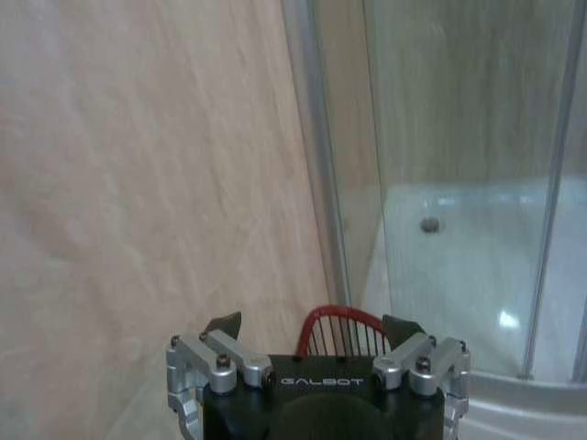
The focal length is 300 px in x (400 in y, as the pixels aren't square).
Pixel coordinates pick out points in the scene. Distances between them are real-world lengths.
**Quick check: how far is pixel x=314, y=236 from pixel x=259, y=318? Reply in plain English.**
Pixel x=314, y=236 and pixel x=259, y=318 are 20.2 cm apart.

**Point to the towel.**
I'd need a view that shows the towel, and this one doesn't.

